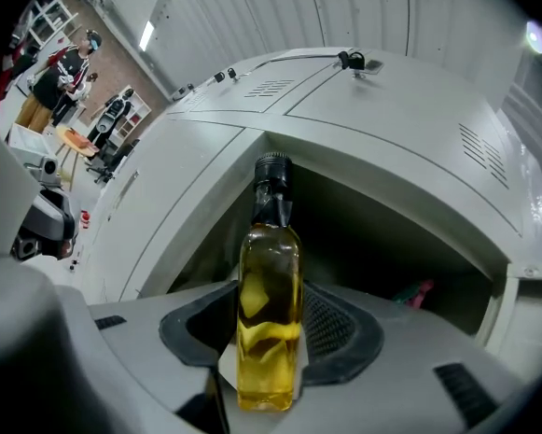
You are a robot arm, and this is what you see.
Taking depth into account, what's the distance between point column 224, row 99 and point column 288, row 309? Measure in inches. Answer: Estimated: 13.1 inches.
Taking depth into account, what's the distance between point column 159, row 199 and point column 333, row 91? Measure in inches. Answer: Estimated: 9.8 inches.
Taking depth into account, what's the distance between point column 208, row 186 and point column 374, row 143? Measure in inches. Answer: Estimated: 5.6 inches.
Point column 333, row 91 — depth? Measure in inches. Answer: Depth: 5.0 inches.
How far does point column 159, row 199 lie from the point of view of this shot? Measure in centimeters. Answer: Roughly 14.4 centimeters.
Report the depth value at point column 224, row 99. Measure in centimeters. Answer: 21.6 centimeters from the camera.
